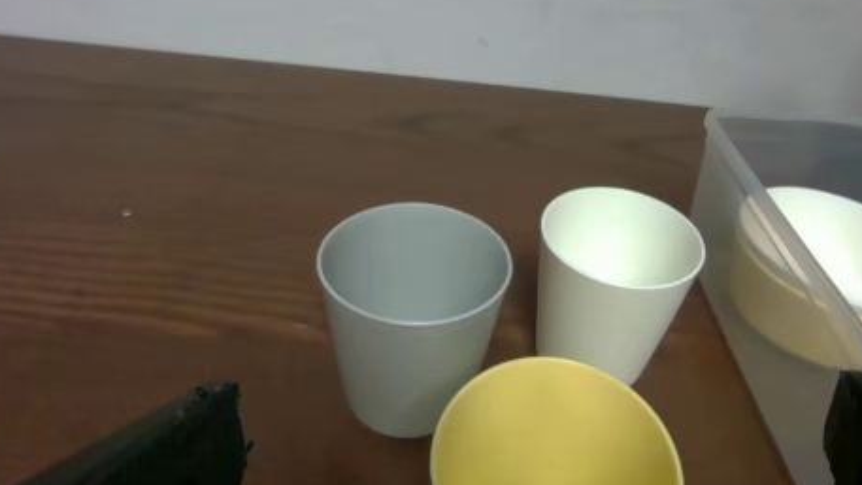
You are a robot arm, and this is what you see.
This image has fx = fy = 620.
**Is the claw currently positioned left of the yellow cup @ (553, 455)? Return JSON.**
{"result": true}

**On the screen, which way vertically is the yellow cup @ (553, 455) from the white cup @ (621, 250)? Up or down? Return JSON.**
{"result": "down"}

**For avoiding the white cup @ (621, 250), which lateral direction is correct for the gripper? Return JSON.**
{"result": "left"}

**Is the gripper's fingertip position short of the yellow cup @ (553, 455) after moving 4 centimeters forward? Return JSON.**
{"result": true}

